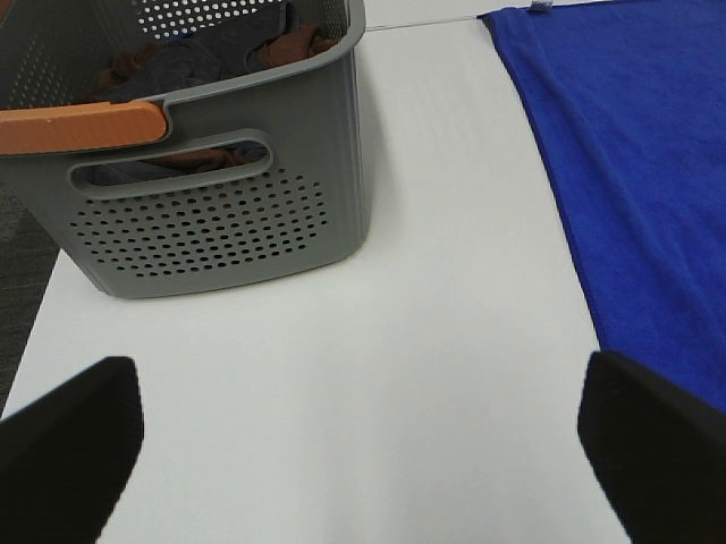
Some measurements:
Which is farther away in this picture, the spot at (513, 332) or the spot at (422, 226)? The spot at (422, 226)
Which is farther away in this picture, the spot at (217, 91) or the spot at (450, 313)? The spot at (450, 313)
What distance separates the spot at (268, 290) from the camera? 45.5 cm
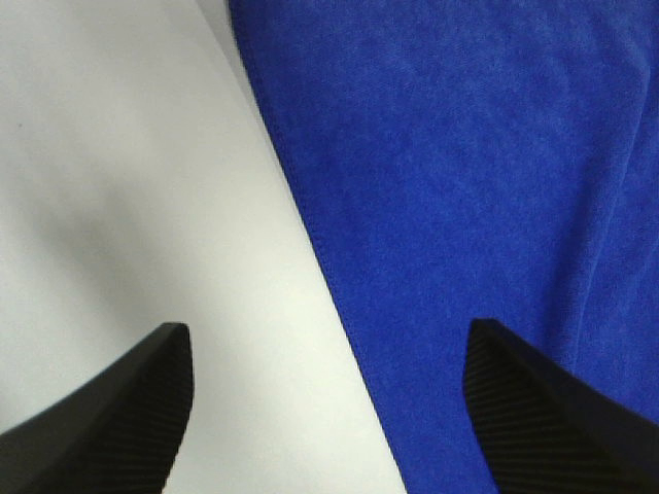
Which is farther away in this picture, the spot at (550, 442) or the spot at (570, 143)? The spot at (570, 143)
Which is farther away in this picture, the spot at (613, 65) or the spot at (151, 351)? The spot at (613, 65)
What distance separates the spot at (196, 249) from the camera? 23.6 cm
